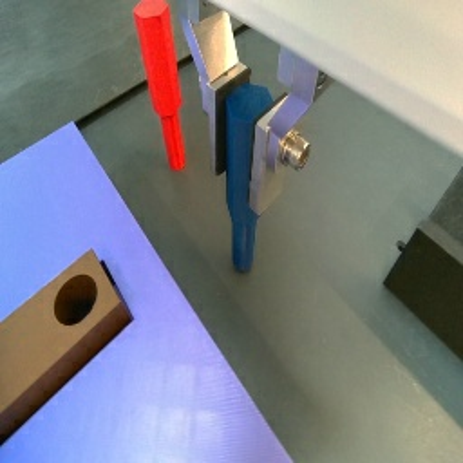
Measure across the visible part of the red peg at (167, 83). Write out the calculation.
Physical size ≈ 2.1 cm
Endpoints: (149, 86), (178, 82)
Size in the image = sqrt((178 - 149)^2 + (86 - 82)^2) = 29 px
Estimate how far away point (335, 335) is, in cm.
18.0
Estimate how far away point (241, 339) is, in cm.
18.1
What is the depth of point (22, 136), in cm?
25.8
